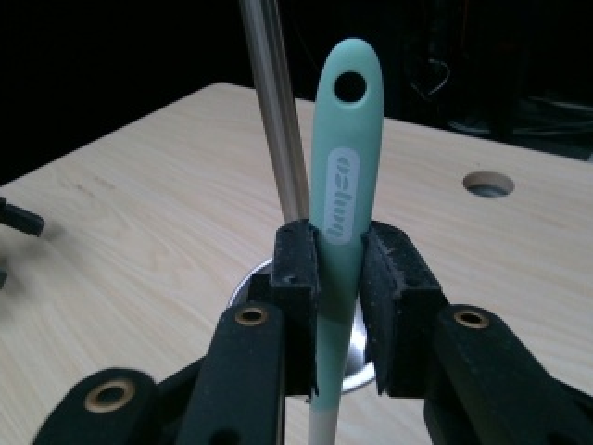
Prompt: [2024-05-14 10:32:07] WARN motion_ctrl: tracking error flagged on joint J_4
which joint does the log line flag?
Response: The log flags joint J_4.

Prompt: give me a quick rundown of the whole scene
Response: A black two-jaw gripper is holding a mint-green handle with a hole at its top end. Behind it, a metal pole and a shiny round metal object sit on a light wood-grain surface. The background is mostly dark, with some cables at the upper right.

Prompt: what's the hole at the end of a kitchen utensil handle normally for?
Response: hanging it on a hook

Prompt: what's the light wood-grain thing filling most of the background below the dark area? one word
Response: table

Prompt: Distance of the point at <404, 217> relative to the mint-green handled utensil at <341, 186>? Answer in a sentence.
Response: The Euclidean distance from the mint-green handled utensil at <341, 186> to the point at <404, 217> measures 30.6 cm.

